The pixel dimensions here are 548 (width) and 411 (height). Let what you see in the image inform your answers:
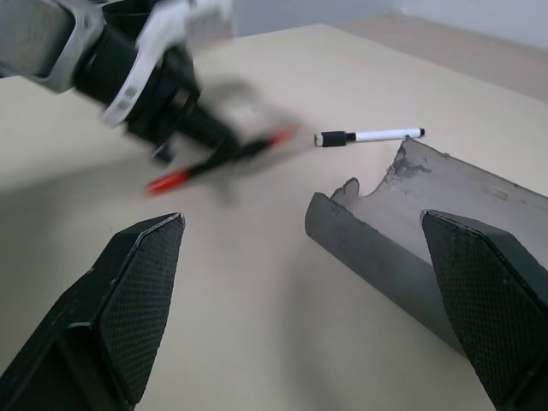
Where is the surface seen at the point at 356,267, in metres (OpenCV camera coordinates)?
(0.053, 0.038, 0.206)

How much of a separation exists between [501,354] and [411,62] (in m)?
0.53

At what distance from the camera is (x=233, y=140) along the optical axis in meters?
0.27

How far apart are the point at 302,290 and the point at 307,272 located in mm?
14

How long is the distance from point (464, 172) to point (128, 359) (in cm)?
26.9

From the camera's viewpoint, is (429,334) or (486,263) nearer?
(486,263)

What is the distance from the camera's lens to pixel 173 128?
238 mm

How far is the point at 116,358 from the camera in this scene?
60 mm

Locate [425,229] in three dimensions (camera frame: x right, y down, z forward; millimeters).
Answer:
(46, 7, 99)

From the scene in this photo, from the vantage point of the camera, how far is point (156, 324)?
0.08 m

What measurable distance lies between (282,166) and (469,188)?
150 mm

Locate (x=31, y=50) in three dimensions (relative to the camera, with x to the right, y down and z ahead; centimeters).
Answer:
(-12.8, -8.2, 18.0)

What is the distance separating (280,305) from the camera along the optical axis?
0.20 metres

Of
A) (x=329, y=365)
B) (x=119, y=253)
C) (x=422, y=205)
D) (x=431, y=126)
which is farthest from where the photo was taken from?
(x=431, y=126)

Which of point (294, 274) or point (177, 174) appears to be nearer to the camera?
point (294, 274)

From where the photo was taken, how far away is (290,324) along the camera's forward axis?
185mm

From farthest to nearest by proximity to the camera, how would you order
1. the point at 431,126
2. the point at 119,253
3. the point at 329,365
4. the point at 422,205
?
the point at 431,126 > the point at 422,205 > the point at 329,365 > the point at 119,253

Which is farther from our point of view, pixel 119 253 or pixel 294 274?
pixel 294 274

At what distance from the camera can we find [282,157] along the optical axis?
0.31 meters

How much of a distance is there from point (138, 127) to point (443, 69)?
433 mm

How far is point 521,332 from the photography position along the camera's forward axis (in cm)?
6.1

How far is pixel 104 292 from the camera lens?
5.9cm

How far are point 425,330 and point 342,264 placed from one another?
60 millimetres
